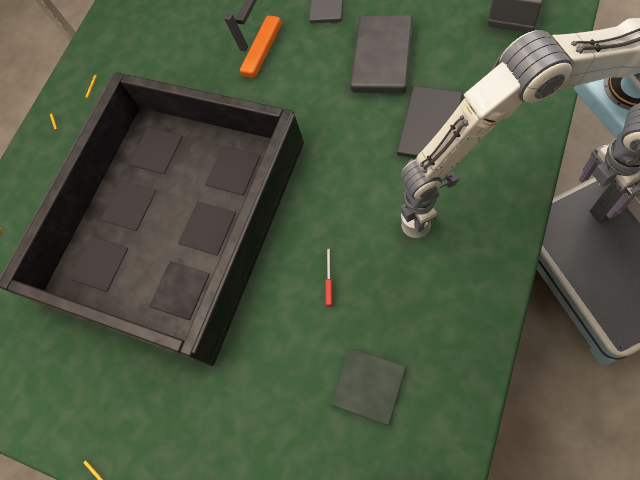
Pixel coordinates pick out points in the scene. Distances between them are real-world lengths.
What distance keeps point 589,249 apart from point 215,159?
124.7 cm

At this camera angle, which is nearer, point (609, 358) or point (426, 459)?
point (426, 459)

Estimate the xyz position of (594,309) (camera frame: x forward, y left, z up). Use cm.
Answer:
(172.9, -87.5, -22.2)

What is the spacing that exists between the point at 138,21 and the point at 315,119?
747 mm

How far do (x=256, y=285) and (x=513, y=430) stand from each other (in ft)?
3.51

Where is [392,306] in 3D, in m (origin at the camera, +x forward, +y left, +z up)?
(1.326, -0.177, -0.163)

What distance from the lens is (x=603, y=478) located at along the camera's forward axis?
1748 mm

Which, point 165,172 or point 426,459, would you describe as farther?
point 165,172

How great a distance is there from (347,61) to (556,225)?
35.45 inches

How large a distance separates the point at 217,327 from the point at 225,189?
0.39 metres

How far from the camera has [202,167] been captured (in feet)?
4.99

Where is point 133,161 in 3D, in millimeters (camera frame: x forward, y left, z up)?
(1557, 536, 225)

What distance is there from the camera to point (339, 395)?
1257mm

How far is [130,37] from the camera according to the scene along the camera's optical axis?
70.30 inches

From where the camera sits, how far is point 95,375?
1379 mm

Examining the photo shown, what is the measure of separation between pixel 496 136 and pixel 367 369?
2.318 feet

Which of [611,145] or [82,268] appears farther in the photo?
[82,268]

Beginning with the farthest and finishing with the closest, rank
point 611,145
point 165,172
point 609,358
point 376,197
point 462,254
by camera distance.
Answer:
point 609,358, point 165,172, point 376,197, point 462,254, point 611,145

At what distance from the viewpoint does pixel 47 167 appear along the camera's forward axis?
64.70 inches

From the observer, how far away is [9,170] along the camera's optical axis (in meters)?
1.66

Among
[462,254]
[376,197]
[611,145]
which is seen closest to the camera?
[611,145]

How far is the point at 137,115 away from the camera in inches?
63.96

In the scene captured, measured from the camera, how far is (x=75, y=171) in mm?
1444
